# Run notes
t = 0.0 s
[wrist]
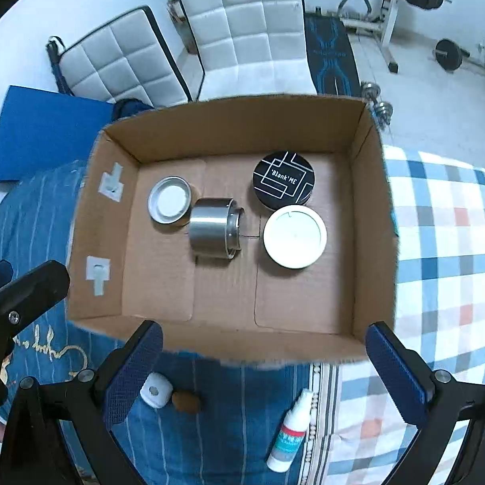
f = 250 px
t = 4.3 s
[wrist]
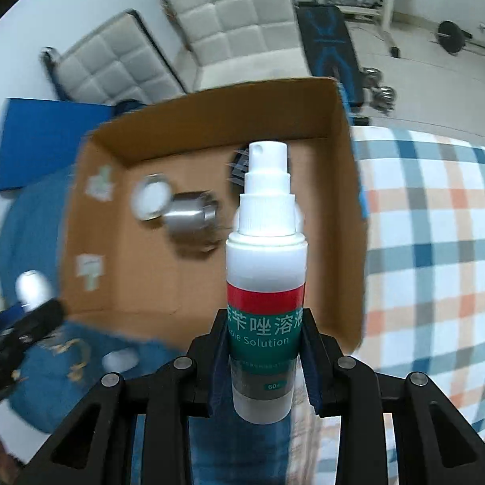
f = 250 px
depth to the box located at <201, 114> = 242 millimeters
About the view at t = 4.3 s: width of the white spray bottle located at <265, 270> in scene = 30 millimeters
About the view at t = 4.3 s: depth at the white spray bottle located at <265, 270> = 85 millimeters
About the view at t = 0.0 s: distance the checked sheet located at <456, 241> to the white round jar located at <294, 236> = 241 millimeters
